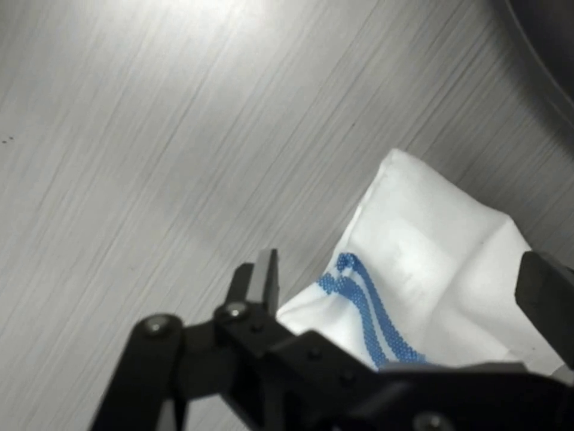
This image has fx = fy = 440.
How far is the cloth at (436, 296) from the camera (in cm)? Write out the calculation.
Actual span ≈ 13.7 cm
Edges: (341, 237), (555, 370)
Span in the image = sqrt((555 - 341)^2 + (370 - 237)^2) = 252 px
Depth = focal length * actual span / span in the image = 440 * 13.7 / 252 = 23.9 cm
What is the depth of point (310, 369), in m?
0.087
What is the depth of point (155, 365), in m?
0.093
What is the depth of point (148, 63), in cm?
22.2
